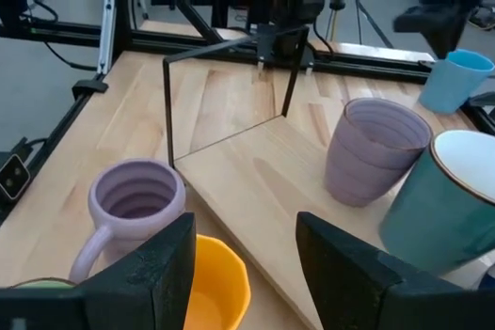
Reading the scene left to right like a line of text, which comes first, the ribbed purple mug at (364, 169) or the green mug at (454, 216)?
[A] the ribbed purple mug [B] the green mug
=> [A]
Cutting the photo along a vertical line between the ribbed purple mug at (364, 169) and the green mug at (454, 216), which half, right or left, would the ribbed purple mug at (364, 169) end up in?
[A] left [B] right
=> [A]
